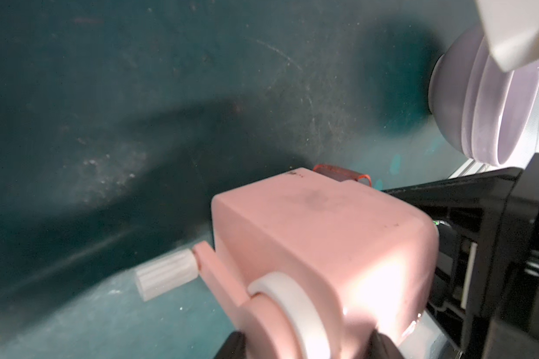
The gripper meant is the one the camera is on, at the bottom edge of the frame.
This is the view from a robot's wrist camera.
**Seen from my wrist camera, is the sharpener at pixel [319, 256] above or below my line, and how far? Tell me briefly.**
Move 3.2cm up.

**How far ahead of the fingertips, along the approach axis, is the sharpener at pixel [319, 256]? Tell me briefly.**
Close to 0.6cm.

**What lateral offset separates the sharpener at pixel [319, 256] from the gripper's fingertips? Tell me briefly.**
Roughly 0.3cm right.

